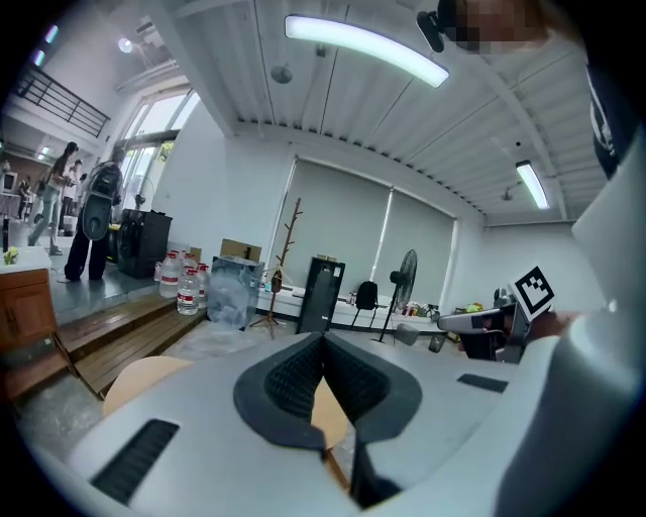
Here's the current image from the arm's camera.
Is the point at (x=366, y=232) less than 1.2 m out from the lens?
No

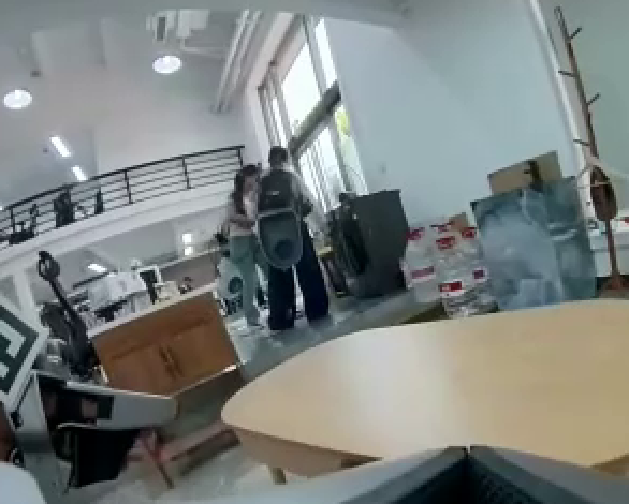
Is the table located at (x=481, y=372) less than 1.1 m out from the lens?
Yes

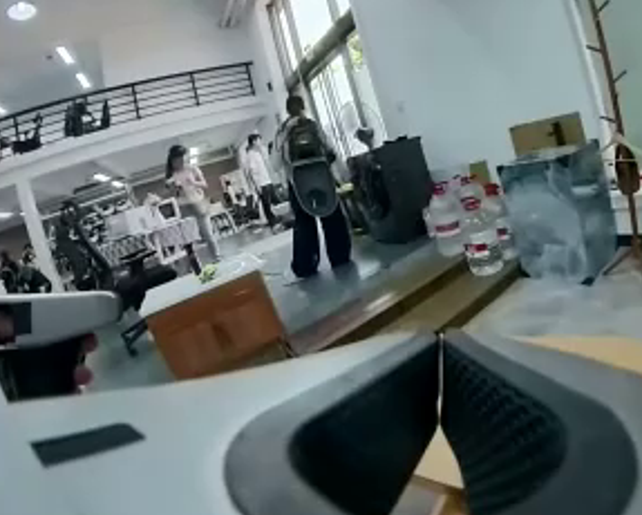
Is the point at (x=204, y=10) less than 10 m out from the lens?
Yes

